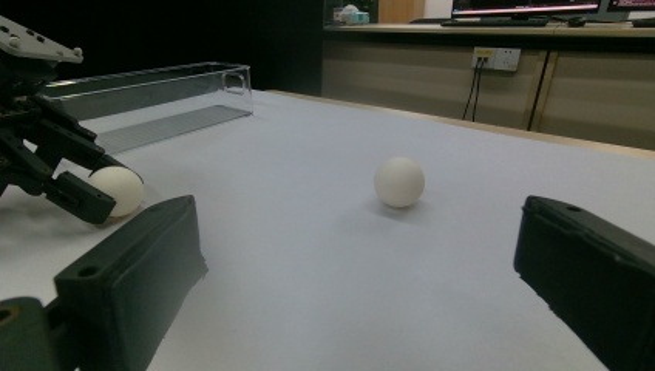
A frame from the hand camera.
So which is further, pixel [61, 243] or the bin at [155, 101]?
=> The bin at [155, 101]
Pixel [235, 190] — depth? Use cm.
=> 30.6 cm
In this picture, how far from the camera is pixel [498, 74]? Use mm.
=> 1357 mm
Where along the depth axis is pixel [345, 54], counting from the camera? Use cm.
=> 178.9 cm
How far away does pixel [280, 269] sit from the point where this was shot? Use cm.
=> 21.2 cm
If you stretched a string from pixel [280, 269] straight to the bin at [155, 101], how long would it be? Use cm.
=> 30.2 cm
